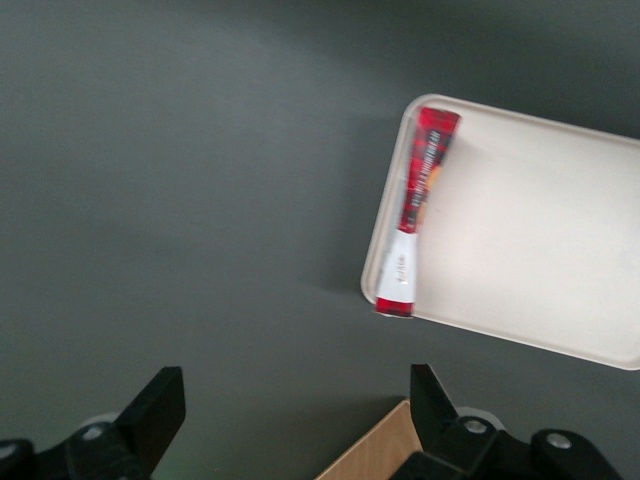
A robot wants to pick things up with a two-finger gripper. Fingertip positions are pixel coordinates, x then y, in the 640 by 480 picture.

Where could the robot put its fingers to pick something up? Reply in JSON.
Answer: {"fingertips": [[387, 210], [428, 218]]}

